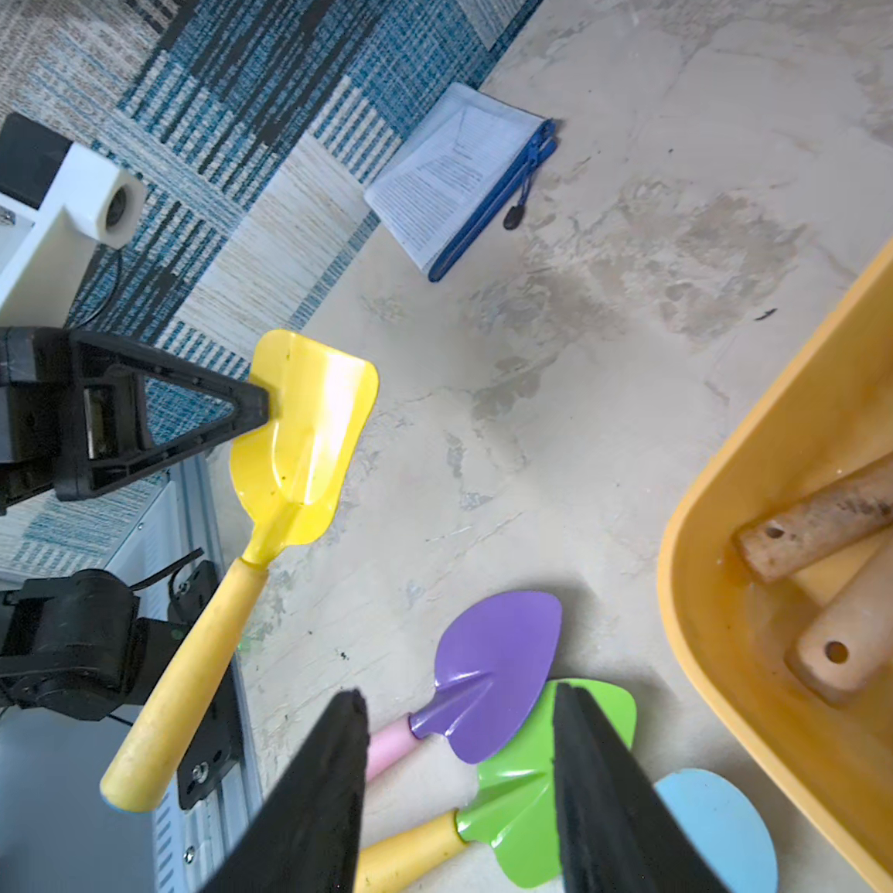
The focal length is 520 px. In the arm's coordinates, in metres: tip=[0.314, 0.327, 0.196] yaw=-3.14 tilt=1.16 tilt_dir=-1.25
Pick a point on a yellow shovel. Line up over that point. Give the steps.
Yellow shovel: at (291, 459)
Going straight down, the gripper lands at: (704, 770)
Error right in the picture: about -0.122 m
Error up in the picture: about 0.111 m
Picture right, in the arm's axes = (cos(yaw), sin(yaw)) = (cos(-3.14), sin(-3.14)) = (-1.000, -0.002)
Picture up, in the arm's axes = (-sin(yaw), cos(yaw)) = (0.002, -1.000)
Move = error right * picture right + error up * picture up = -0.122 * (-1.000, -0.002) + 0.111 * (0.002, -1.000) = (0.122, -0.111) m
Goal = tip + move = (0.314, 0.327) + (0.122, -0.111) = (0.436, 0.216) m
Length of the move = sqrt(0.122^2 + (-0.111)^2) = 0.165 m
Already lined up (within 0.02 m)? 0.165 >= 0.02, so no
